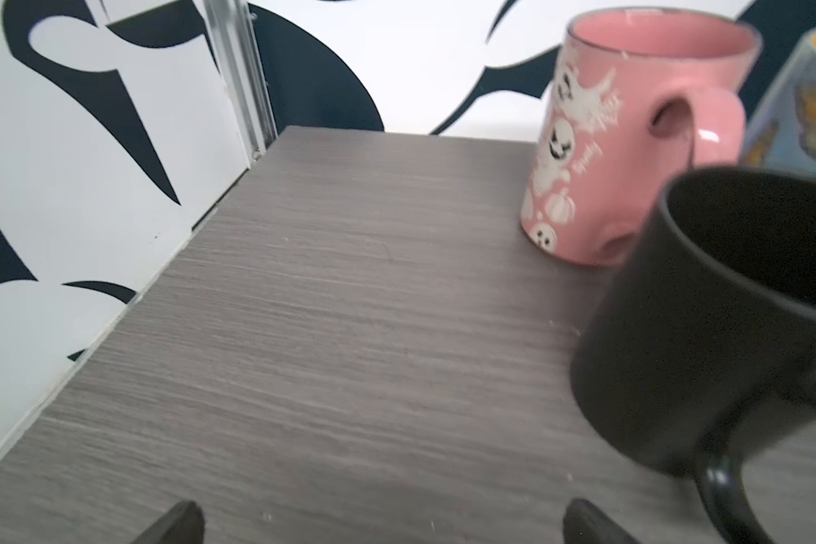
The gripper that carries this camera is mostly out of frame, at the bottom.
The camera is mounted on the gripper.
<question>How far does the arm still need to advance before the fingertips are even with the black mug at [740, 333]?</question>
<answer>Approx. 3.6 cm</answer>
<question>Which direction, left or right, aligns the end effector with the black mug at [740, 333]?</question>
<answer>Right</answer>
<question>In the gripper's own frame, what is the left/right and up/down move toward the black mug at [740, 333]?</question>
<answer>11.1 cm right, 3.2 cm up</answer>
